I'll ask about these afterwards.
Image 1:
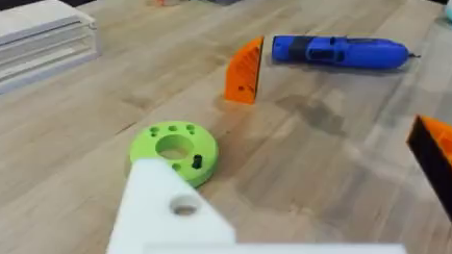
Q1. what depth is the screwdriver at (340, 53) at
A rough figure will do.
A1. 544 millimetres.

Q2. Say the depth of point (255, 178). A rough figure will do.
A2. 386 millimetres.

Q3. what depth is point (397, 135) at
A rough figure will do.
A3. 454 millimetres.

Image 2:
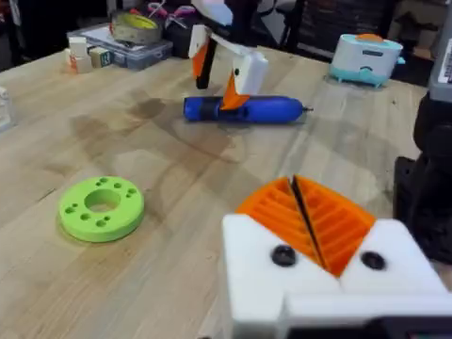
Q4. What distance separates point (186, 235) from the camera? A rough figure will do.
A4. 369 millimetres.

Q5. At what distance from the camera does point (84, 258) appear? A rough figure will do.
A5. 327 millimetres.

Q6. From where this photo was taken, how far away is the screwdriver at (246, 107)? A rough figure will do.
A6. 559 millimetres.

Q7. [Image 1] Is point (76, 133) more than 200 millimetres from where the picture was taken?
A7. Yep.

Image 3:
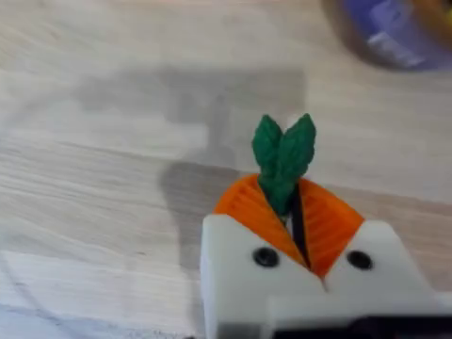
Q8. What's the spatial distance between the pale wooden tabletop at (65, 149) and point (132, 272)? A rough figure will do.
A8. 110 millimetres.

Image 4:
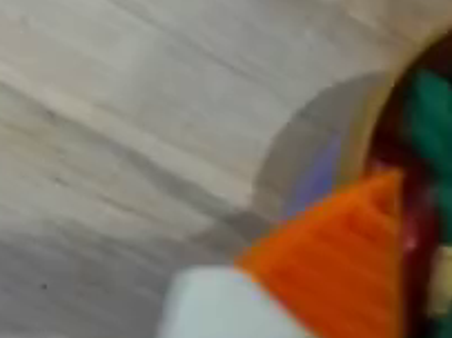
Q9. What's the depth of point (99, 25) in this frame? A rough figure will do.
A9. 298 millimetres.

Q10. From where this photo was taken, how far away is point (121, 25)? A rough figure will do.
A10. 300 millimetres.

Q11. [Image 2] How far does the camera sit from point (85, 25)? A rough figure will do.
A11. 2278 millimetres.

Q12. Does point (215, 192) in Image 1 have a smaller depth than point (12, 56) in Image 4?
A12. Nope.

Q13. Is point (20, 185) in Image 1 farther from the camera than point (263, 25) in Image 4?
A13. Yep.

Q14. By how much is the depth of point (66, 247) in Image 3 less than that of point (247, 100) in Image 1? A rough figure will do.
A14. 219 millimetres.

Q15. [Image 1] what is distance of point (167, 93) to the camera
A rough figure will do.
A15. 489 millimetres.

